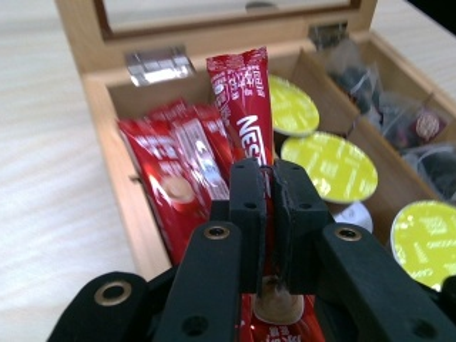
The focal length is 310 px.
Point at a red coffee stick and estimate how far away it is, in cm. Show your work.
Pixel: (244, 100)
Edge pixels: (220, 109), (270, 105)
Apparent size = √((270 − 220)² + (109 − 105)²) = 50 px
Physical size ≈ 1.9 cm
Distance from the camera = focal length × physical size ÷ apparent size = 310 × 1.9 ÷ 50 = 11.8 cm
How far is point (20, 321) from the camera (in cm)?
16.7
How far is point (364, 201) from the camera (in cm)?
20.0
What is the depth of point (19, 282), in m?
0.178
